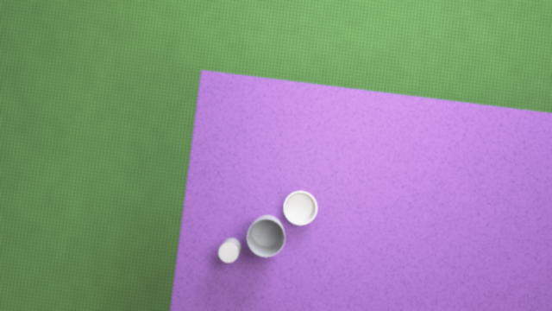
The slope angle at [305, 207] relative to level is 0°.
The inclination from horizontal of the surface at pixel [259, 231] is 0°.
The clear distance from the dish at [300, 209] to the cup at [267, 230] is 1.8 centimeters.
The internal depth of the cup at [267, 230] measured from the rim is 9.8 centimeters.
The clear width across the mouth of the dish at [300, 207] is 6.9 centimeters.
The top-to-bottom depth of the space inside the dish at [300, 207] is 2.8 centimeters.
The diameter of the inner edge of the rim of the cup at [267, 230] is 7.6 centimeters.
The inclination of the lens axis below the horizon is 88°.
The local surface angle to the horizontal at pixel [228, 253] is 0°.
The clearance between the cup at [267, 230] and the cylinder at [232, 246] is 2.9 centimeters.
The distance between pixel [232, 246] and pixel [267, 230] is 10.1 centimeters.
